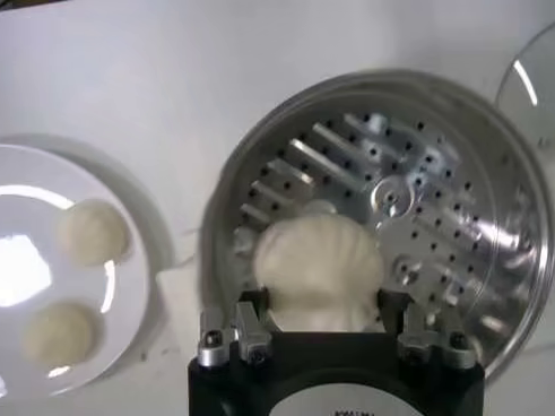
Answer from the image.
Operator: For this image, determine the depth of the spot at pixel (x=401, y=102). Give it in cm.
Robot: Estimated at 34.0 cm.
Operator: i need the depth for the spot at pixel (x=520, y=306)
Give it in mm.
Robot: 315 mm or so.
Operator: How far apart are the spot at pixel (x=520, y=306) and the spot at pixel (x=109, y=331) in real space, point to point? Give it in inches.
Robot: Straight line: 19.0 in.
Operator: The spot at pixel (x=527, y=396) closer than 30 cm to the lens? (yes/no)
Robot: no
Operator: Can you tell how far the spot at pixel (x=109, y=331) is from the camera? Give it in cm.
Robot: It's 50.2 cm away.
